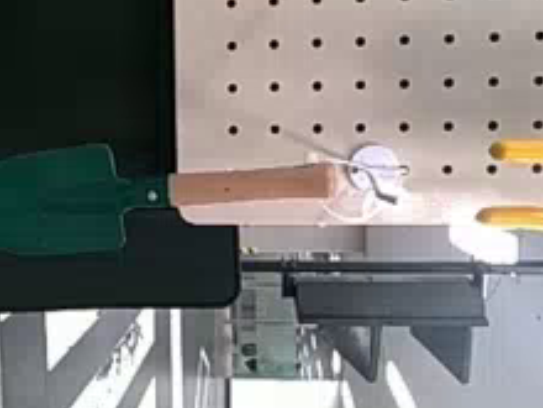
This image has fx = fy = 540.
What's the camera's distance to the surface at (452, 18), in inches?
14.1in.

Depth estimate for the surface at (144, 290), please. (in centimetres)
38.3cm.

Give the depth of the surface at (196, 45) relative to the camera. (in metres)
0.347m.

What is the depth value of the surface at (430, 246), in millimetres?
3628mm.

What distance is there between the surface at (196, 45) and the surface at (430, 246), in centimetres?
346.9cm.

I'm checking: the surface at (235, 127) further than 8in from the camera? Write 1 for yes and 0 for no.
1

